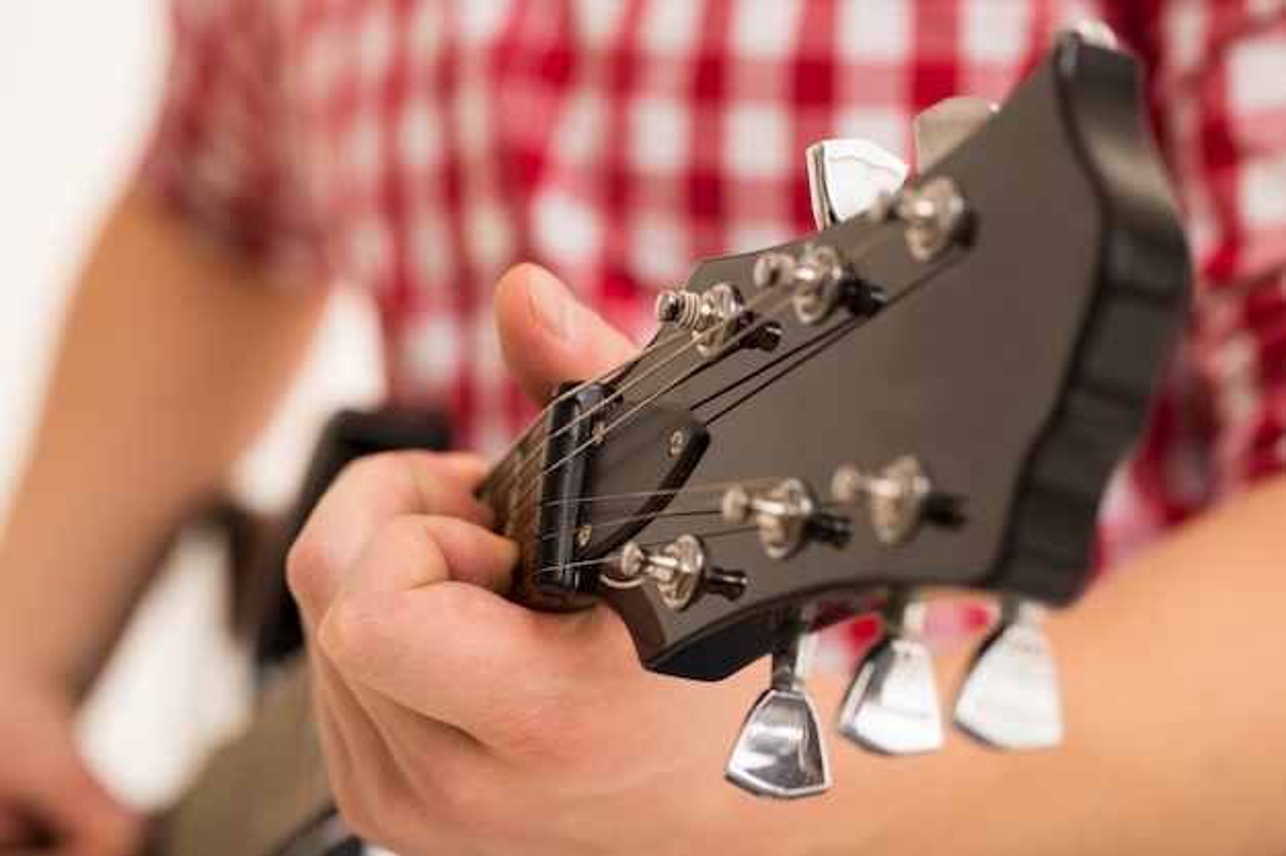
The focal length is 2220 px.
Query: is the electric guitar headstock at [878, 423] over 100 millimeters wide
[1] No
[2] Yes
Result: [1]
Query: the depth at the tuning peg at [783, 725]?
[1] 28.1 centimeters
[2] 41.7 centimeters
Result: [2]
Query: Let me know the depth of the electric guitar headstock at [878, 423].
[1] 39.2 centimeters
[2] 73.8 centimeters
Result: [1]
